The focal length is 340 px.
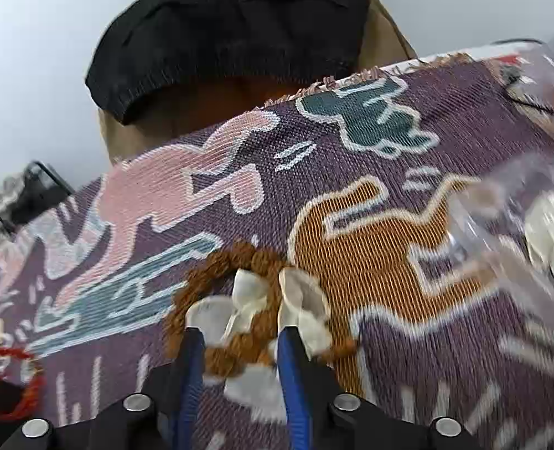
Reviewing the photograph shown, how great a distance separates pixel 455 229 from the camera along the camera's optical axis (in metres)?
0.162

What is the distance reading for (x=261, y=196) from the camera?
0.273 m

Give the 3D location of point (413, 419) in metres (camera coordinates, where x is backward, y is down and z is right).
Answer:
(-0.137, 0.092, 0.070)

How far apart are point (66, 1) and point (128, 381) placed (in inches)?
61.73

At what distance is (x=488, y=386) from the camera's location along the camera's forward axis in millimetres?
133

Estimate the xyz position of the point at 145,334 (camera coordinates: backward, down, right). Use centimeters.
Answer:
(-22.5, 7.9, -9.4)

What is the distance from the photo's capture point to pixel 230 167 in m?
0.311

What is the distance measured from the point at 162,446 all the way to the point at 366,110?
288mm

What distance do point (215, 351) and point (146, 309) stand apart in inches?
3.67

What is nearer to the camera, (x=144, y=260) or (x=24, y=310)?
(x=144, y=260)

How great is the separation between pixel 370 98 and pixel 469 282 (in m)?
0.188

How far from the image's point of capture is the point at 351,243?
8.43 inches

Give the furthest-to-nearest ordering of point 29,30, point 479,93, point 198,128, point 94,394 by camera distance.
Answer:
1. point 29,30
2. point 198,128
3. point 479,93
4. point 94,394

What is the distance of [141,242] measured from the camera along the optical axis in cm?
29.2

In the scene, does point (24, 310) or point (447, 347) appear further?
point (24, 310)

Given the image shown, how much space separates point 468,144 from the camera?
0.231m

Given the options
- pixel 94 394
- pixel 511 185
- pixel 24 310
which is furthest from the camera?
pixel 24 310

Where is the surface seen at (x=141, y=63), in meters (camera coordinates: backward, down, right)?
(-0.436, -0.243, -0.192)

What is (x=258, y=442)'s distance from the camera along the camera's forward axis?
155mm

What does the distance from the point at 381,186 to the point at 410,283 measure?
0.081m

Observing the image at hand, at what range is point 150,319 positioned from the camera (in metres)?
0.232

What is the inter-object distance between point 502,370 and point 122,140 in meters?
0.549

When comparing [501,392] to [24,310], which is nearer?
[501,392]
